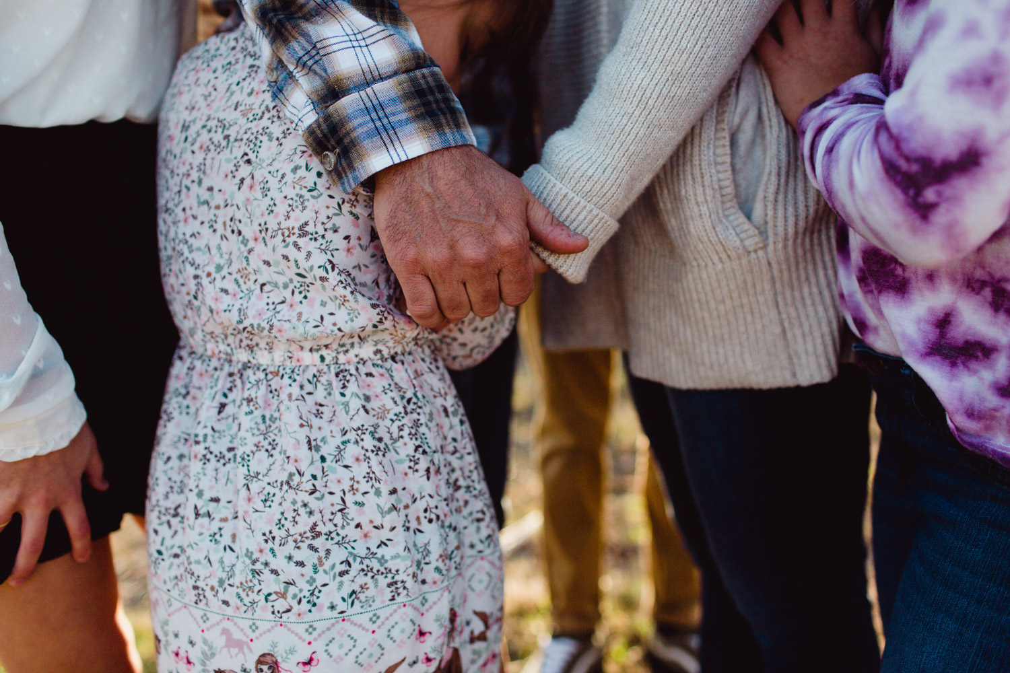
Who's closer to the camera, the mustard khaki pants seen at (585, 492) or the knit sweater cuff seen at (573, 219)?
knit sweater cuff
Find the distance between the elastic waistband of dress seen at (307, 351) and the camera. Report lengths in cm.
69.4
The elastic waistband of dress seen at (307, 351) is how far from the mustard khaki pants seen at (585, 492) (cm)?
68.8
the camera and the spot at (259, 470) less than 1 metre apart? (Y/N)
Y
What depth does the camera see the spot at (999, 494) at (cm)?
63.3
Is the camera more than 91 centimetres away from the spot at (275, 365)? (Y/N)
N
